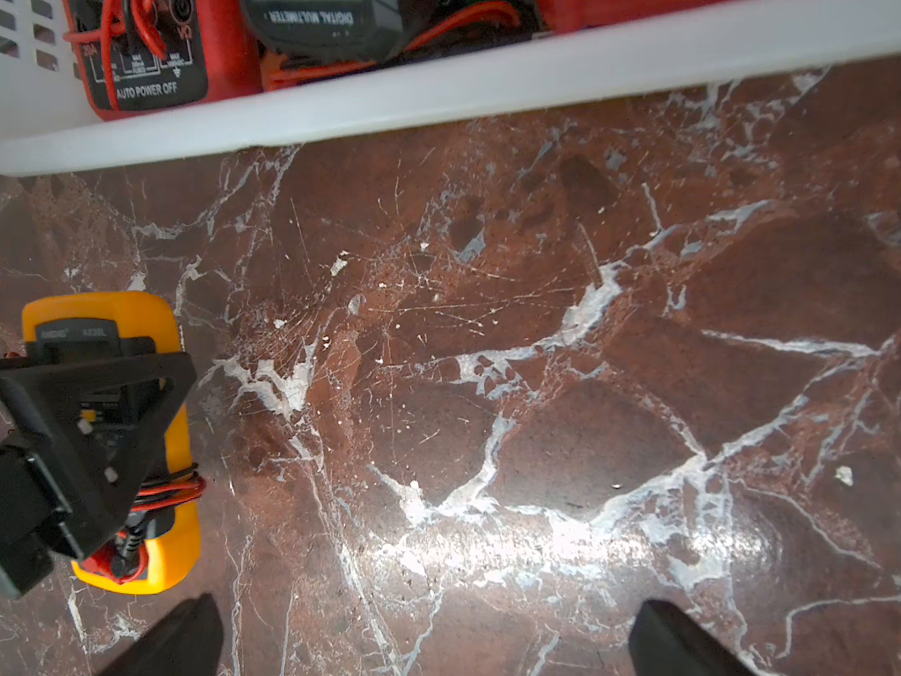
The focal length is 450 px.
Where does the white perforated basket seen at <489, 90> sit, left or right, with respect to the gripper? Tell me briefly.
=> Looks like right.
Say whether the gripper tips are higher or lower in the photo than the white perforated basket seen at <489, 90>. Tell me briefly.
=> The gripper tips are lower in the photo.
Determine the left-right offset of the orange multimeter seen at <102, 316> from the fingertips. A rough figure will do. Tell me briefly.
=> Should be 0.15 meters to the left.
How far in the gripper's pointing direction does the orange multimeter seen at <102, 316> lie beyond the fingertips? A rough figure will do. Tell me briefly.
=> About 0.13 meters along the axis.
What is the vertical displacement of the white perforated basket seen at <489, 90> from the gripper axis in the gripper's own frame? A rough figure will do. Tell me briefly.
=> Just 0.09 meters up.
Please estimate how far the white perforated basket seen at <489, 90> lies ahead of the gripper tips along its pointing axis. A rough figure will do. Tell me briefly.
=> About 0.06 meters.
